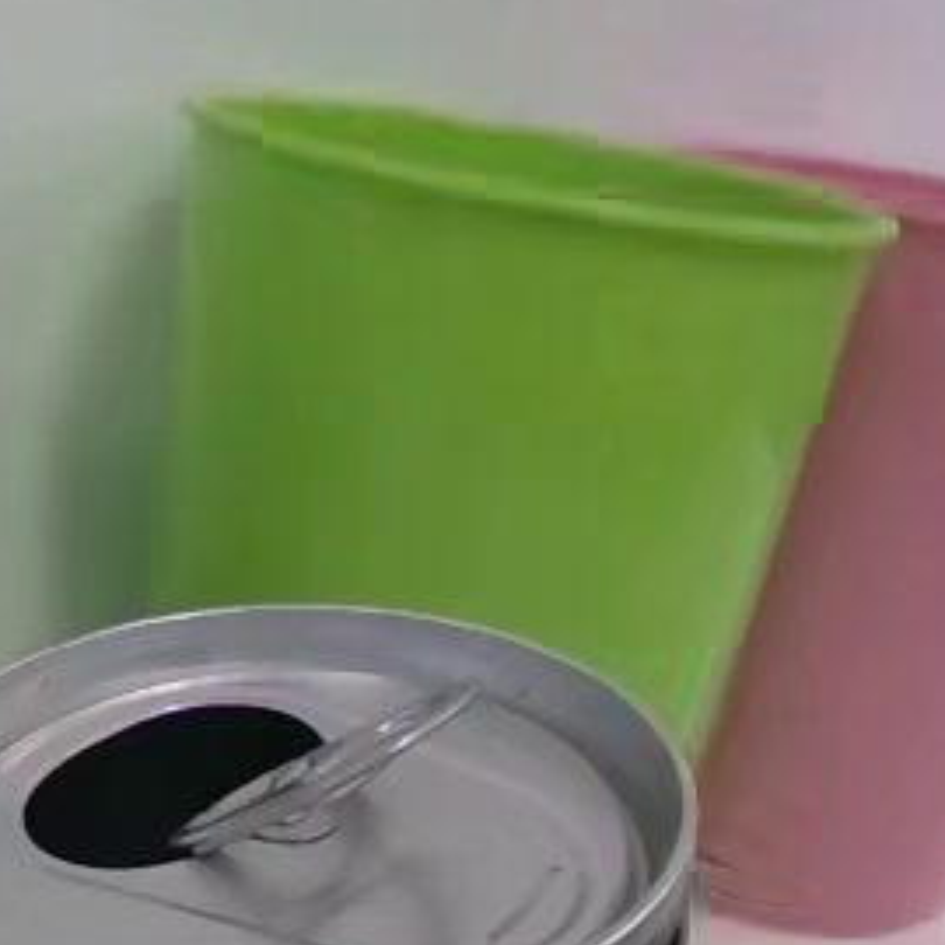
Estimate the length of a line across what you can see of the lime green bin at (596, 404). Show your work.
Real span ≈ 14.2 cm
Edge pixels: (183, 314), (792, 476)
Span in pixels = √((792 - 183)² + (476 - 314)²) = 630 px
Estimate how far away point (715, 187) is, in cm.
36.2
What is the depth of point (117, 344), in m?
0.373
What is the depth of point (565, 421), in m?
0.271
